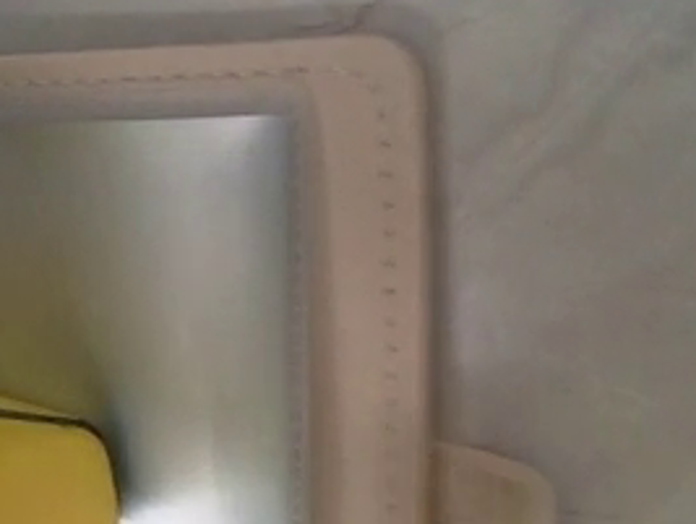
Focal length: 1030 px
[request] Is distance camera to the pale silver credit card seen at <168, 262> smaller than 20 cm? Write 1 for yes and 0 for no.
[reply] 1
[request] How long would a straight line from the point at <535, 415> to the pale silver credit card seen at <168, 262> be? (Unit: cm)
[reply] 4.3 cm
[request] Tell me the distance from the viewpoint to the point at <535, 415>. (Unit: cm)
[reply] 10.6 cm
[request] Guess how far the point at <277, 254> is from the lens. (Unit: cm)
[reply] 11.1 cm
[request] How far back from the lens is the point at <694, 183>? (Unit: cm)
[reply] 9.4 cm
